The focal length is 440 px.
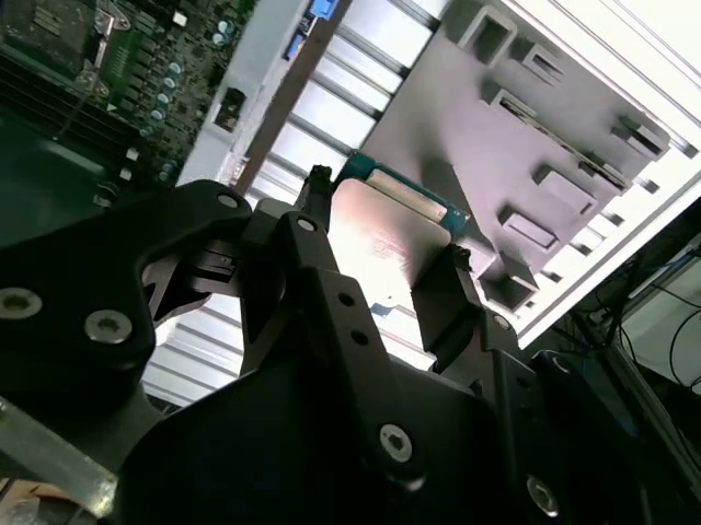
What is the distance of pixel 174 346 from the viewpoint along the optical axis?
0.514 meters

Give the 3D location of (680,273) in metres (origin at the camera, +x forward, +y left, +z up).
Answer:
(1.267, -0.980, -0.040)

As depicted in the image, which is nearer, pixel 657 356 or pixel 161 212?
pixel 161 212

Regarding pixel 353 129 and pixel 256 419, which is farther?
pixel 353 129

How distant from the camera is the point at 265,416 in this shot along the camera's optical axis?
6.7 centimetres

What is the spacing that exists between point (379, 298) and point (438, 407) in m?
0.078

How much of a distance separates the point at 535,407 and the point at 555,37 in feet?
1.104

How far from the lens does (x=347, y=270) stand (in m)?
0.149

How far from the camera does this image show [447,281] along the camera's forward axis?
0.139m

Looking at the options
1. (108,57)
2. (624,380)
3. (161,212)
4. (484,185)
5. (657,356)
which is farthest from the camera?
(657,356)

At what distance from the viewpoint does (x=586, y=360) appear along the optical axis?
1.355m

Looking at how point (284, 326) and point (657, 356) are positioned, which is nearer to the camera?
point (284, 326)

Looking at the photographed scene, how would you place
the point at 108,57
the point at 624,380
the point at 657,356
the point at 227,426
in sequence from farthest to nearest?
the point at 657,356 > the point at 624,380 > the point at 108,57 > the point at 227,426

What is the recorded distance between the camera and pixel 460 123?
36.0cm

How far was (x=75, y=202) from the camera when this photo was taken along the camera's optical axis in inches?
12.83

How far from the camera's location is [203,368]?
533 mm

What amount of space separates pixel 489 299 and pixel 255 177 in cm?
24.7

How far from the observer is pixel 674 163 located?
0.379 m

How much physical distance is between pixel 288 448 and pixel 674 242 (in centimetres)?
157.7

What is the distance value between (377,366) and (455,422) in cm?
1.9

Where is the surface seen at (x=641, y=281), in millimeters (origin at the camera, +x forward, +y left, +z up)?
(1211, -824, -60)

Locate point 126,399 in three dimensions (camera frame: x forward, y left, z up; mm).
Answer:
(64, 33, -21)

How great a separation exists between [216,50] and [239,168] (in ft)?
0.297
